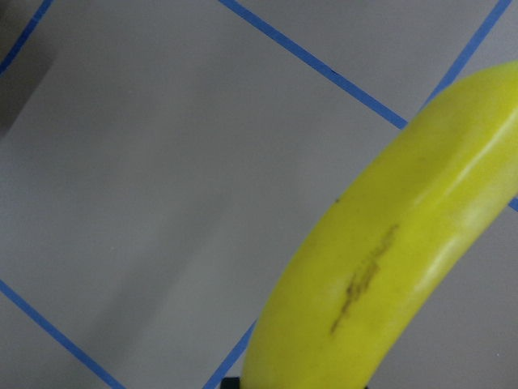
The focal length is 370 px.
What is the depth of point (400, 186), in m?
0.104
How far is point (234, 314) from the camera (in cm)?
38.6
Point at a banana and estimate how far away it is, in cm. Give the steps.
Position in the image: (385, 243)
Edge pixels: (342, 195), (444, 275)
Size in the image = sqrt((444 - 342)**2 + (275 - 195)**2) = 130 px
Physical size ~ 3.6 cm
Depth = focal length * physical size / size in the image = 370 * 3.6 / 130 = 10.2 cm
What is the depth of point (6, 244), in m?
0.418
